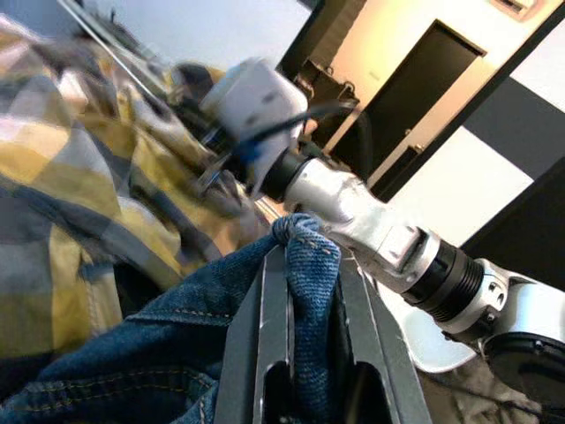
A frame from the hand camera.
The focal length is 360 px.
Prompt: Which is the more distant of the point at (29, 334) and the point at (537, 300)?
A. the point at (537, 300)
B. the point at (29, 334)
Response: A.

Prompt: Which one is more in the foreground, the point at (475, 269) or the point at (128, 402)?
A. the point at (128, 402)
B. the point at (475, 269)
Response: A.

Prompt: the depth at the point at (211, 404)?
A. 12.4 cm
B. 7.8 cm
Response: B.

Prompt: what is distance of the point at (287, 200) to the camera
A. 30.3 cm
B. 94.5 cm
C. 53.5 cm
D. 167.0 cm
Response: A.

